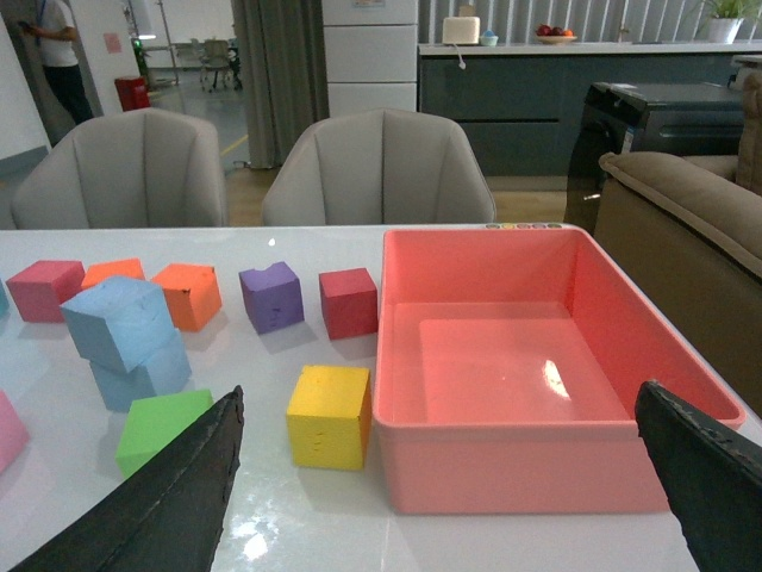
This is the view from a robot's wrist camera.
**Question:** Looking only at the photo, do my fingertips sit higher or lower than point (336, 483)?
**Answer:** In the photo, the fingertips appear higher than point (336, 483).

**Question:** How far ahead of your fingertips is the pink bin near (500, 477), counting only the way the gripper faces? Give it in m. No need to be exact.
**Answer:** About 0.15 m along the axis.

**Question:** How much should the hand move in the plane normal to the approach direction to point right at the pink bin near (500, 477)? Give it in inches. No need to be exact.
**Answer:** Move 3 in to the right and 8 in down.

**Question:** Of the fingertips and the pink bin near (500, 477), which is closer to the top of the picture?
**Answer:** The fingertips are closer to the top edge than the pink bin near (500, 477).

